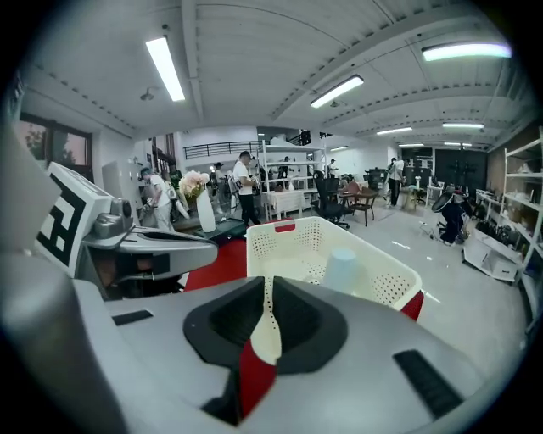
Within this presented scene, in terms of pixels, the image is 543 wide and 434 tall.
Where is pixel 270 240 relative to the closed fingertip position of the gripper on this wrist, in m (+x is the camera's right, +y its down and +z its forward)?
(0.002, 0.029, 0.310)

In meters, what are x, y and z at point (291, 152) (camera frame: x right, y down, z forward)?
(0.585, -1.894, 3.584)

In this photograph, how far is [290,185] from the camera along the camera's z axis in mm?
2667

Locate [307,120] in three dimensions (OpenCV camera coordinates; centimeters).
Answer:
(113.9, -302.6, 347.6)

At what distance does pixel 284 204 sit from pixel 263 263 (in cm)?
201.9

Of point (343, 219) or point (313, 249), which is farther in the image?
point (343, 219)

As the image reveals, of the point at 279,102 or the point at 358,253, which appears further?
the point at 279,102

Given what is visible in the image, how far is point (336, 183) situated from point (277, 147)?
5.426 ft

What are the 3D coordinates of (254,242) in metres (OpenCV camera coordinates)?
(-0.056, 0.087, 0.400)

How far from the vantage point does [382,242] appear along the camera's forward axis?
5.471 feet

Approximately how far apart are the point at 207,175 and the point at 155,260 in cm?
54.2

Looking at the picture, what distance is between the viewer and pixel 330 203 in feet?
6.898

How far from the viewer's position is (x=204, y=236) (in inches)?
20.95

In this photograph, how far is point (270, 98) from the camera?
91.07 inches

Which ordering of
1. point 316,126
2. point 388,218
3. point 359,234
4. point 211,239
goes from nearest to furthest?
point 211,239
point 359,234
point 388,218
point 316,126

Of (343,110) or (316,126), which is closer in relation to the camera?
(343,110)

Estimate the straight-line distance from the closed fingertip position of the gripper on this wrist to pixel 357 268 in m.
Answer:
0.269

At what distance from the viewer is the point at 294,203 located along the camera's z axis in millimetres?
2469

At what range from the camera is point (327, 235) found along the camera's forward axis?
0.381 meters

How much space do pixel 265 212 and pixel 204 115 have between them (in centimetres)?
291.5

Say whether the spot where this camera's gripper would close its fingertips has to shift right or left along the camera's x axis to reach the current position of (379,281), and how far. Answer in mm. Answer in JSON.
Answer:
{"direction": "right", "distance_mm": 221}

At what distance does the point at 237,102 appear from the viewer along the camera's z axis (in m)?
2.283

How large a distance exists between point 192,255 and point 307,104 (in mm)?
3771

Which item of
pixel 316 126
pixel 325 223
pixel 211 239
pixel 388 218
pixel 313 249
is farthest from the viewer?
pixel 316 126

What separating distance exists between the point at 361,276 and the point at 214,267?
461mm

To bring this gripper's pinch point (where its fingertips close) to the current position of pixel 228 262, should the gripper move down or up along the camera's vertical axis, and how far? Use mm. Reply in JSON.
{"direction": "down", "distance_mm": 126}

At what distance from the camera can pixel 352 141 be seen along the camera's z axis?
174.62 inches
